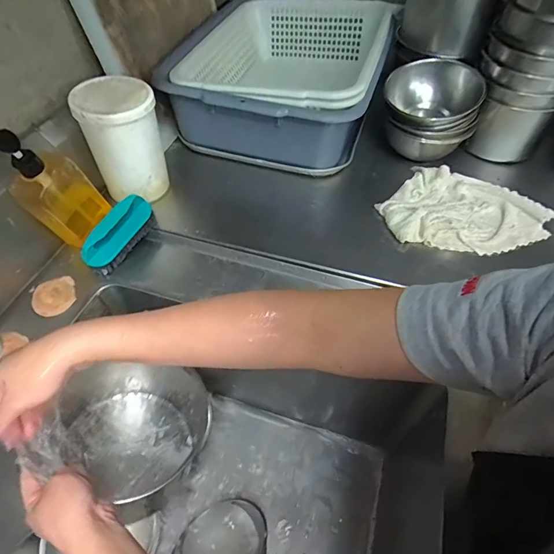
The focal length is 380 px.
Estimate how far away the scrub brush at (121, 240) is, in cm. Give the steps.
Opposite edges: (146, 200), (89, 266)
Physical span across the view ~ 13.8 cm
Span in pixels = sqrt((146 - 89)**2 + (266 - 200)**2) = 87 px
Distance = focal length * physical span / span in pixels = 380 * 13.8 / 87 = 60.3 cm
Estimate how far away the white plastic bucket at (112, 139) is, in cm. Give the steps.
Opposite edges: (99, 76), (121, 200)
Physical span across the view ~ 20.3 cm
Span in pixels = sqrt((121 - 99)**2 + (200 - 76)**2) = 126 px
Distance = focal length * physical span / span in pixels = 380 * 20.3 / 126 = 61.2 cm
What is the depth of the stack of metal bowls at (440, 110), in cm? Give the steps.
Opposite edges: (432, 58), (432, 161)
Physical span across the view ~ 19.8 cm
Span in pixels = 161 - 58 = 103 px
Distance = focal length * physical span / span in pixels = 380 * 19.8 / 103 = 73.0 cm
